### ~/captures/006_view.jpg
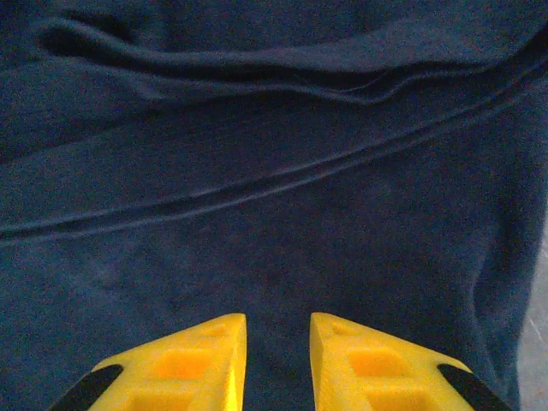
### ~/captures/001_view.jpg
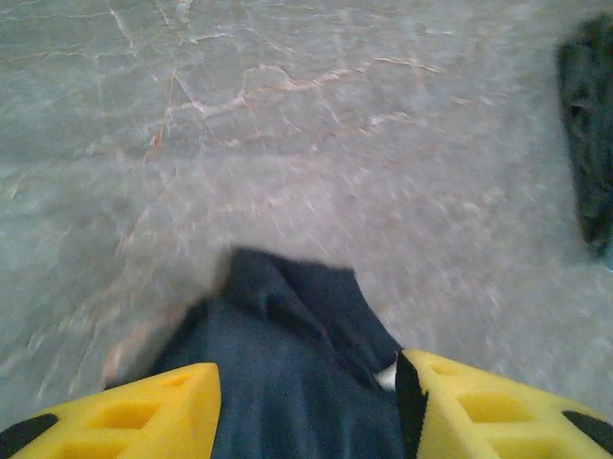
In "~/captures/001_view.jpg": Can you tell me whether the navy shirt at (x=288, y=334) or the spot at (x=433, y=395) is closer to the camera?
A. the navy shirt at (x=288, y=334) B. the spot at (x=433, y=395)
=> B
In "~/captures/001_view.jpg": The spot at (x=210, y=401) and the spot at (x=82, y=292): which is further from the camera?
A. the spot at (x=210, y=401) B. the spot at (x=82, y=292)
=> B
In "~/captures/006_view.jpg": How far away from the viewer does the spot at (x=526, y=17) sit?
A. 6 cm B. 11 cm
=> B
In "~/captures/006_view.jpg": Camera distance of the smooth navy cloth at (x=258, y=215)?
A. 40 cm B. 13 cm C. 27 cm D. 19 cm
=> B
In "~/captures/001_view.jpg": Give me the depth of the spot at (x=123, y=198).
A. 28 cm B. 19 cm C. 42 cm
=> B
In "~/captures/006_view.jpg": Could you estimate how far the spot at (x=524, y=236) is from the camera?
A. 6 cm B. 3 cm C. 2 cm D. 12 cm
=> D
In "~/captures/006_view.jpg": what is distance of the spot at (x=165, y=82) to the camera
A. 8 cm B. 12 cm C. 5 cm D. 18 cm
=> B
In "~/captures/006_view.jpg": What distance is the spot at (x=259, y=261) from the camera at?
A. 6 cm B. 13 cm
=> B
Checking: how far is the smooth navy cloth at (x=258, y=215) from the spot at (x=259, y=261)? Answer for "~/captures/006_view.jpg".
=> 2 cm.
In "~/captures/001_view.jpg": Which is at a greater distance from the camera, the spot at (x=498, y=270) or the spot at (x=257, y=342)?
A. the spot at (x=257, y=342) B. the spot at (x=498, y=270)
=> B
